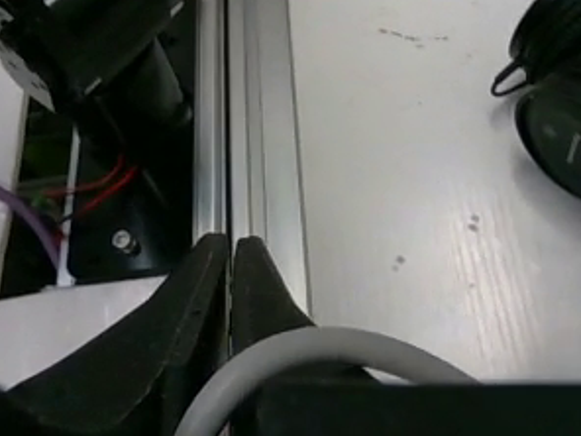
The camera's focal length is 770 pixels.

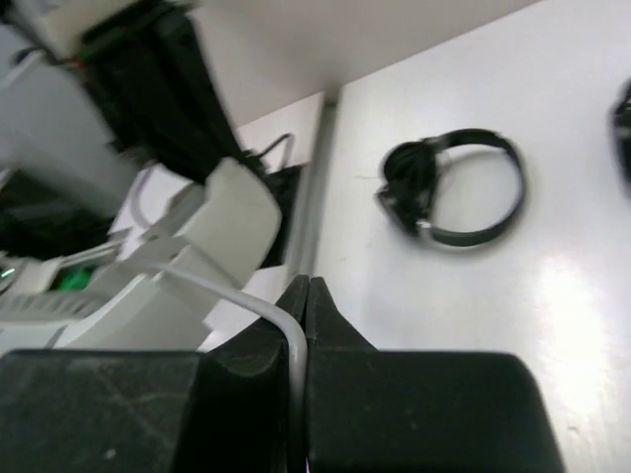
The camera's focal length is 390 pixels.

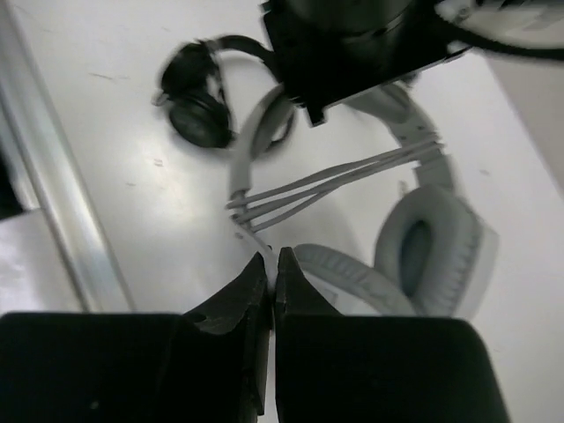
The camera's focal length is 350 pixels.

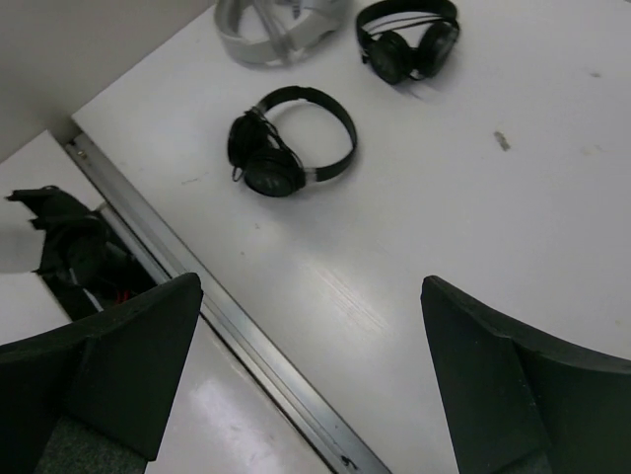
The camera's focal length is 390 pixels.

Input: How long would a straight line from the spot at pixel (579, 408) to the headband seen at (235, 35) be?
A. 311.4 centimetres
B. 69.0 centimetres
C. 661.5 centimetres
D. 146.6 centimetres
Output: B
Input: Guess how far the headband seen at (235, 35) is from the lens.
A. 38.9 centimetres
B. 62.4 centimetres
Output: B
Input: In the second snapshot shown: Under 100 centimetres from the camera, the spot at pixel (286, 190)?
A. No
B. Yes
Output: B
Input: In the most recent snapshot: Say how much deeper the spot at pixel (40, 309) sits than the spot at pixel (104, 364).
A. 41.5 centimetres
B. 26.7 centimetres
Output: A
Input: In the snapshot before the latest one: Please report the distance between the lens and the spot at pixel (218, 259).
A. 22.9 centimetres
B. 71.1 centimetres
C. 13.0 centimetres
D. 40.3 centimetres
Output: D
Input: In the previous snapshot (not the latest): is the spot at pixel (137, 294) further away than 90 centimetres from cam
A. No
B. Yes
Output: A
